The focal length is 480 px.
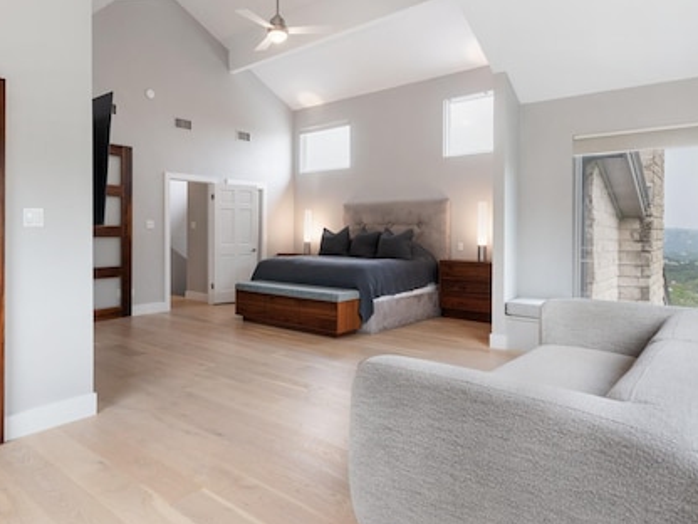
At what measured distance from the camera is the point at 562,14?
378 cm

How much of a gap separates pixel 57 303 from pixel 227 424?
117cm

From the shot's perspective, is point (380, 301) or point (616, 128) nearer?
point (616, 128)

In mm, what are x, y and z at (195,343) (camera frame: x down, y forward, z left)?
(783, 4590, 1497)

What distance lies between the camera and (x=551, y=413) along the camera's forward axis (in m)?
1.14

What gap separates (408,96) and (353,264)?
3.05 metres

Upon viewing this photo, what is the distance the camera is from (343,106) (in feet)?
25.4

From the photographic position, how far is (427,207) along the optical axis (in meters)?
6.95

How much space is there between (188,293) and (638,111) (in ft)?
20.8

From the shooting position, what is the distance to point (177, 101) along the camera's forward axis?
6452 mm

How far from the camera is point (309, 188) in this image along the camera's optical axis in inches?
322

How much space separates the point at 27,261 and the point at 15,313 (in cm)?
28

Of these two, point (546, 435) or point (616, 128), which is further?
point (616, 128)

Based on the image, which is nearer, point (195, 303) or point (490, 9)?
point (490, 9)

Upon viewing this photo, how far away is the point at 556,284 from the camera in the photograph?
492cm

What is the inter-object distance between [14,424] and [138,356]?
1.65 m

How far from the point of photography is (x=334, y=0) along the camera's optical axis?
19.0 feet

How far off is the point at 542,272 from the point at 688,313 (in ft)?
8.87

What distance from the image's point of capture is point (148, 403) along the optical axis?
2.97 metres

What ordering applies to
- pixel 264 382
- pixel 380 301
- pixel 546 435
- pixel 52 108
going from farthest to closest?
pixel 380 301 > pixel 264 382 > pixel 52 108 > pixel 546 435

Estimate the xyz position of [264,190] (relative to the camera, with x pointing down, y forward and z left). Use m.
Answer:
(-1.18, 7.81, 1.42)

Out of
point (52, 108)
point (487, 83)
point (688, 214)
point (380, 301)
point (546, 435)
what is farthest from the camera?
point (487, 83)

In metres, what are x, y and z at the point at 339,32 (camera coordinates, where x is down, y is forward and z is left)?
(-2.79, 5.76, 0.13)
